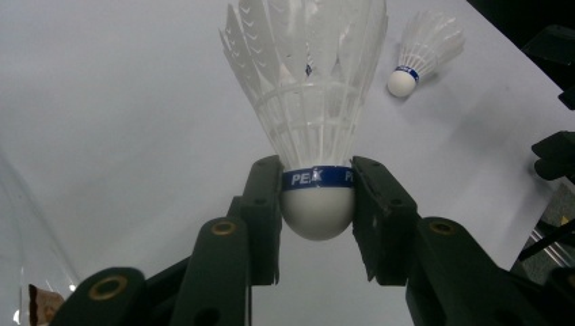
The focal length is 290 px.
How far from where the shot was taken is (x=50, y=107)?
200mm

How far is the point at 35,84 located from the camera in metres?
0.204

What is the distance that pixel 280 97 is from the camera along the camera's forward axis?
7.8 cm

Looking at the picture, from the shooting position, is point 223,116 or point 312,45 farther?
point 223,116

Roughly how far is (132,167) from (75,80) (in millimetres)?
81

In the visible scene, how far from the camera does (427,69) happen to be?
287 mm

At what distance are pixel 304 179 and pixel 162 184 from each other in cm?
15.1

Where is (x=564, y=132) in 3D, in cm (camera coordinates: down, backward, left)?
(-1.9, -18.2, -17.3)

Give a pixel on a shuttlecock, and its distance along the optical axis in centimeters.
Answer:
(308, 102), 7.8 centimeters

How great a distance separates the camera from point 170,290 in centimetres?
6.6

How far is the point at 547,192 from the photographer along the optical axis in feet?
1.003

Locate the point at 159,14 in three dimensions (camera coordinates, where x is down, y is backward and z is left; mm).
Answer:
(-130, -255, 111)

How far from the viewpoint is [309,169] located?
0.080 metres

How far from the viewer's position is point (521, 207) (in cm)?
28.7

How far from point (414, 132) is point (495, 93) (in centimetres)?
14.7

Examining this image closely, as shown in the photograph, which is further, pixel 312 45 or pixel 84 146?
pixel 84 146

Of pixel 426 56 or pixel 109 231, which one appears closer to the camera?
pixel 109 231
